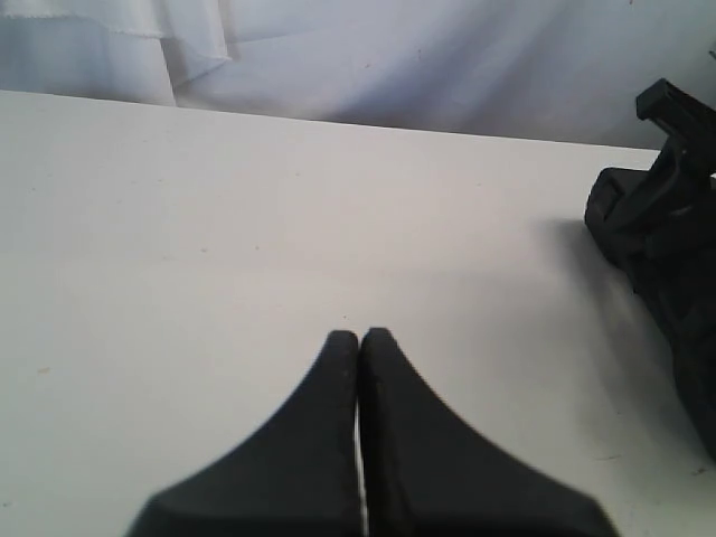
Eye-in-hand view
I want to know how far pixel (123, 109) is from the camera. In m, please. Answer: 0.692 meters
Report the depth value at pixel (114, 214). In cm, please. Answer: 48.9 centimeters
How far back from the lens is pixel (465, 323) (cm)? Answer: 39.2 centimeters
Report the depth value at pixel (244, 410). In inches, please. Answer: 12.7 inches
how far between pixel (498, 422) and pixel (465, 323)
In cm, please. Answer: 8.3 centimeters
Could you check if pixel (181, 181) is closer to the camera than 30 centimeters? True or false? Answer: false
